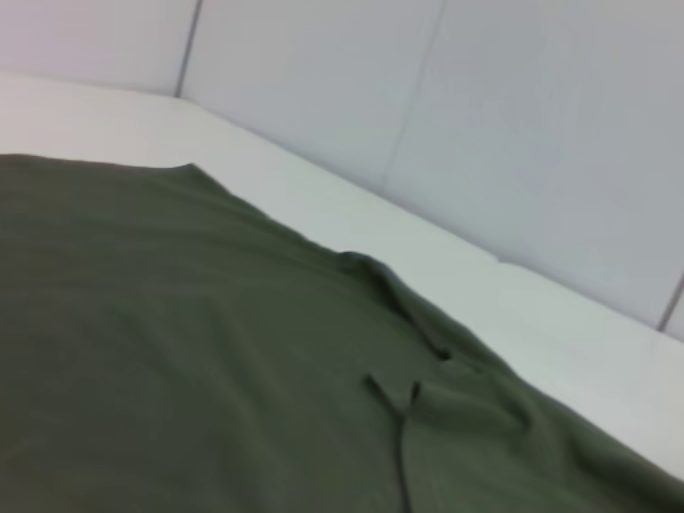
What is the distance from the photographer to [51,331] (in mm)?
435

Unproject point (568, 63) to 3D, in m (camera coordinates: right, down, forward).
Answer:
(0.247, -0.211, 0.893)

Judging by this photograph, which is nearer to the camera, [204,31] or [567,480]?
[567,480]

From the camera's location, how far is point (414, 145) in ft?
3.34

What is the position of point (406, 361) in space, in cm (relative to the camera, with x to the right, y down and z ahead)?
(4.2, 7.0, 53.6)

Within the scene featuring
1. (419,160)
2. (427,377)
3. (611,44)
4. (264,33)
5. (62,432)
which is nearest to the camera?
(62,432)

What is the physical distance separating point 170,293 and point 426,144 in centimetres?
55.0

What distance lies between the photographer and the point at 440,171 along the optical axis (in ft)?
3.27

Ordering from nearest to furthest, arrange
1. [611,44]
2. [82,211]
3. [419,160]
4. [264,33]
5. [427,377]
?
[427,377]
[82,211]
[611,44]
[419,160]
[264,33]

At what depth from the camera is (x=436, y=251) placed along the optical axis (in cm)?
86.8

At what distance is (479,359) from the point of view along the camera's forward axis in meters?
0.55

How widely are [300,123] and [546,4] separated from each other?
0.37 m

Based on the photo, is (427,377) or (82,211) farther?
(82,211)

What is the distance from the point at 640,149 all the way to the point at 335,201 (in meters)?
0.33

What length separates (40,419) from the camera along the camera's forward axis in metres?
0.35

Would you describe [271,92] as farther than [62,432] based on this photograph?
Yes

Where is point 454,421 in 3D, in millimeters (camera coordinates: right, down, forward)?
(64, 95, 459)

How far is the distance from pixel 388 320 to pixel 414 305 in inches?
0.93

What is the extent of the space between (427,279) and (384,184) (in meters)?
0.31

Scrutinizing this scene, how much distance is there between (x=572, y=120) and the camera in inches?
35.17

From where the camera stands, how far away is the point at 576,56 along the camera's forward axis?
88.7cm

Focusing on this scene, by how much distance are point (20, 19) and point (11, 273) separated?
625mm

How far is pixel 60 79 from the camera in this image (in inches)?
42.28
